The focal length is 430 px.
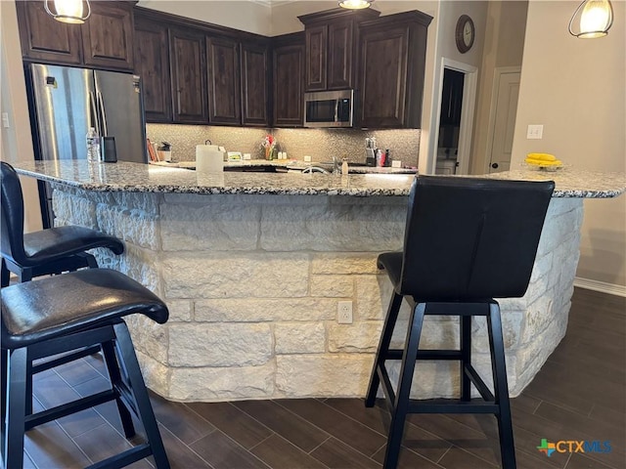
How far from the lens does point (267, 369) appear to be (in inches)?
79.0

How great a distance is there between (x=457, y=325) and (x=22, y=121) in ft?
11.5

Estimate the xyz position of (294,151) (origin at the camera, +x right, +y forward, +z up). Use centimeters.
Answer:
(-24, 572, 109)

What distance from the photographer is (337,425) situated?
6.14 ft

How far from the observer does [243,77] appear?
16.9 feet

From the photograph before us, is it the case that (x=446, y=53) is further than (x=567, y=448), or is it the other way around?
(x=446, y=53)

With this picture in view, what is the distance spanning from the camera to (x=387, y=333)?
1843mm

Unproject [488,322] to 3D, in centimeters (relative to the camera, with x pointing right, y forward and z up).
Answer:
(63, 156, -32)

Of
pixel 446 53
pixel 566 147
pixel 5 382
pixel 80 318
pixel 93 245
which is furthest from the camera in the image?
pixel 446 53

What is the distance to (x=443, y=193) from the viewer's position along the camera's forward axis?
4.33ft

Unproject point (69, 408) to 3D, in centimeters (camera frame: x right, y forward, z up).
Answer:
(-87, 156, -63)

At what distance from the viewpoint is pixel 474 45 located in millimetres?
4957

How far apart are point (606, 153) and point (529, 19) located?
135cm

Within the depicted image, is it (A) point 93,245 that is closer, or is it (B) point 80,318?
(B) point 80,318

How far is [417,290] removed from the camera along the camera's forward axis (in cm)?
145

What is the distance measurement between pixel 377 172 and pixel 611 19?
2208 mm

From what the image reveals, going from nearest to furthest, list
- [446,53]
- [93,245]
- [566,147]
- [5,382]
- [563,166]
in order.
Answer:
1. [5,382]
2. [93,245]
3. [563,166]
4. [566,147]
5. [446,53]

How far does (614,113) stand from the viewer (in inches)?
136

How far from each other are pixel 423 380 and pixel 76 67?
358 cm

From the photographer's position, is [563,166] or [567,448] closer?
[567,448]

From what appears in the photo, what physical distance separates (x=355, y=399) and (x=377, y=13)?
391cm

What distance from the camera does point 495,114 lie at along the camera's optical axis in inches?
203

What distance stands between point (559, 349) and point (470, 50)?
11.8ft
